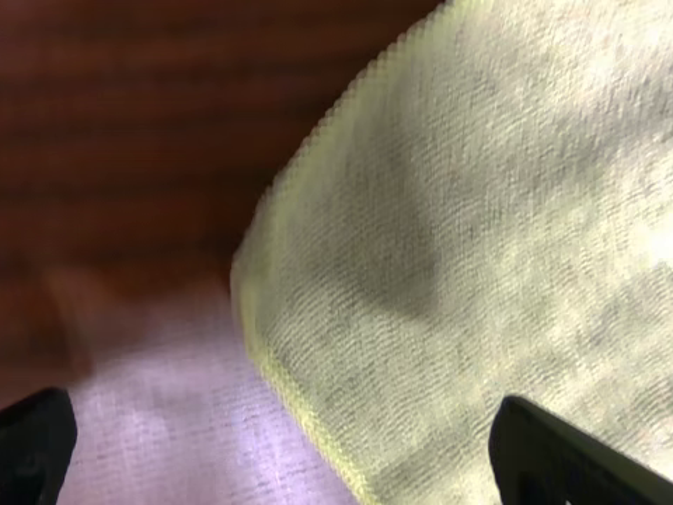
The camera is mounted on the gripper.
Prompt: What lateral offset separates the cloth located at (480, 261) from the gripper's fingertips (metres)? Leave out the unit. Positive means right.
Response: 0.055

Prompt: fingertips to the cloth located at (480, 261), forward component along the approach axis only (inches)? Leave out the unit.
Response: 1.5

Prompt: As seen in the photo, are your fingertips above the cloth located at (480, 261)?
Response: no

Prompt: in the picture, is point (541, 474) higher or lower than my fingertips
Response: lower

